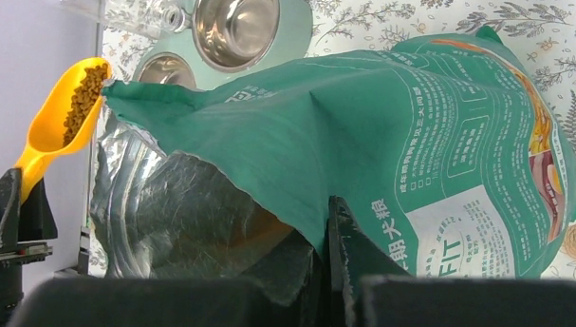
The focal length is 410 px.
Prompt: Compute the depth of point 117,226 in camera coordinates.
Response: Around 0.168 metres

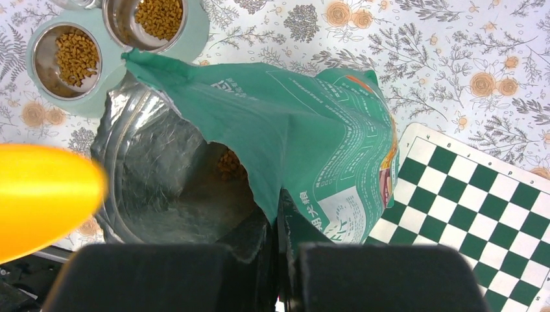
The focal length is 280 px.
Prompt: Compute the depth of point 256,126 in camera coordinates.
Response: Around 0.126 metres

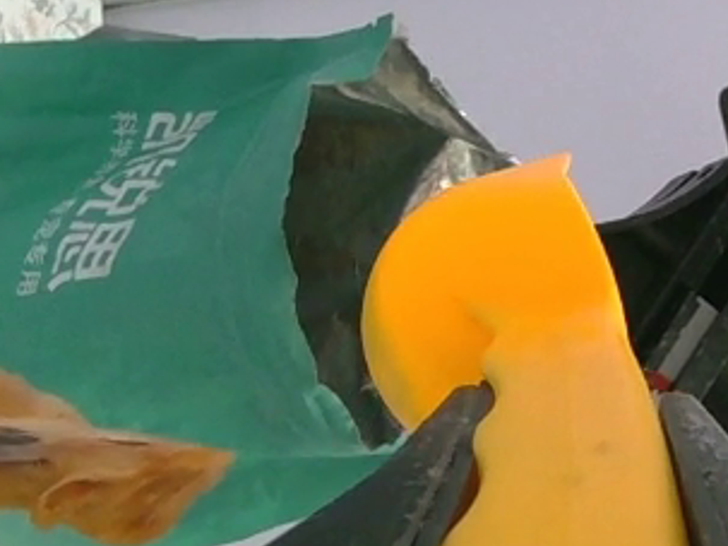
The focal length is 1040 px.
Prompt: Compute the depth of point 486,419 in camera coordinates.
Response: Around 0.122 metres

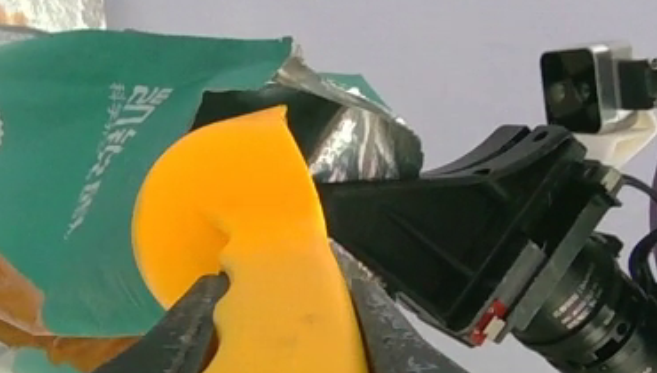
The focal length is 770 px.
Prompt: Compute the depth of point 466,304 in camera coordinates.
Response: Around 0.323 metres

